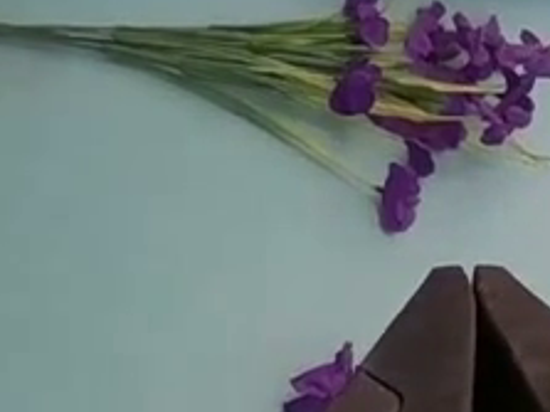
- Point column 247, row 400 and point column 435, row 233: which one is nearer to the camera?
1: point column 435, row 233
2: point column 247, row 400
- 2
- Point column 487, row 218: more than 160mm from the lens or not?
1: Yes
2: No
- 1
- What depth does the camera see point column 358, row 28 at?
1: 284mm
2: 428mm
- 2
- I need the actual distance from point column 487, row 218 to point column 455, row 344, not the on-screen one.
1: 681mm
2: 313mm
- 2
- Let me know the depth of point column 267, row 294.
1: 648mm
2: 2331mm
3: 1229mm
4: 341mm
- 4
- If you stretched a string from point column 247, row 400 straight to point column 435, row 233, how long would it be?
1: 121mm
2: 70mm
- 1
